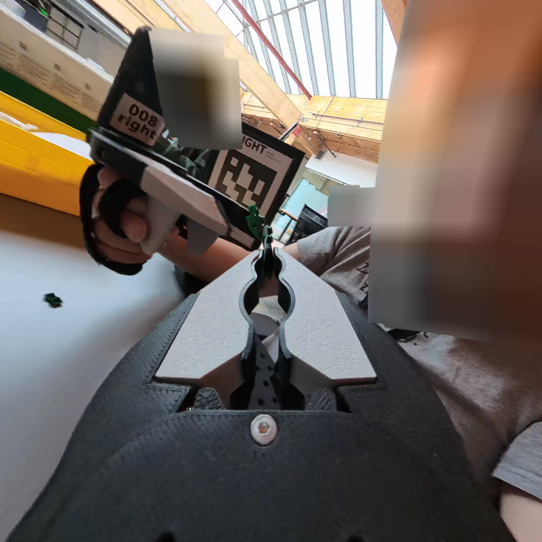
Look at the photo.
Quick one: depth of the point at (124, 161), in cm?

14.2 cm

The point at (100, 340) further away than the point at (229, 171)?

No

Report the depth value at the point at (104, 172). [cm]

17.7 cm

Tell me how far into the scene the point at (532, 378) sits, measured from the camera. [cm]

23.6 cm

distance from camera to the point at (58, 418), in cm?

16.3 cm

Find the distance between the point at (198, 244) and the camera. [cm]

20.0 cm

how far away is the point at (124, 161) from the point at (100, 340)
[cm]

18.3 cm

